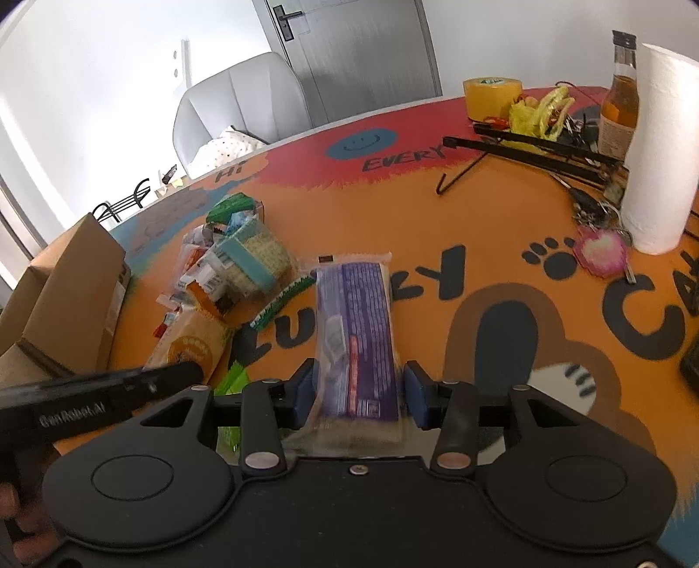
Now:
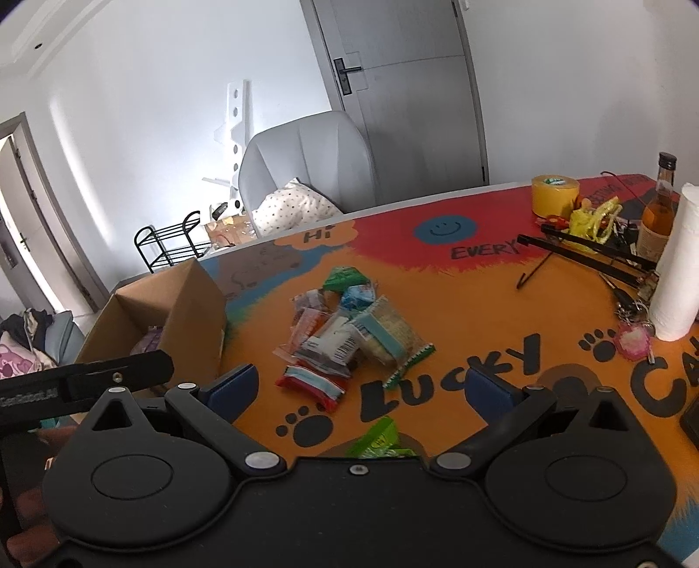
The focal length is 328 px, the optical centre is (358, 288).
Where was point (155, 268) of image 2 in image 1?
hidden
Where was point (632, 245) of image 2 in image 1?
[593, 144]
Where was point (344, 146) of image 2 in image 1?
[277, 85]
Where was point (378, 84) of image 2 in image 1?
[320, 27]
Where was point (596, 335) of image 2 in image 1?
[548, 245]
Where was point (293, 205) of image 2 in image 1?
[228, 153]
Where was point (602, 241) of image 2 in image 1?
[552, 138]
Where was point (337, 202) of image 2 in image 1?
hidden
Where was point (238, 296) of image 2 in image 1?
[145, 248]
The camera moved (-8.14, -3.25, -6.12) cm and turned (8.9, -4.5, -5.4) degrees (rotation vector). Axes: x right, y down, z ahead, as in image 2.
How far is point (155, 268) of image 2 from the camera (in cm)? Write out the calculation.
In image 1: hidden, so can't triangulate
Depth by eye ≈ 231.0 cm
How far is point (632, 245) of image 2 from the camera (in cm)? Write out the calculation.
In image 1: (593, 144)
Lens distortion: too large to triangulate
Depth by eye ≈ 31.9 cm
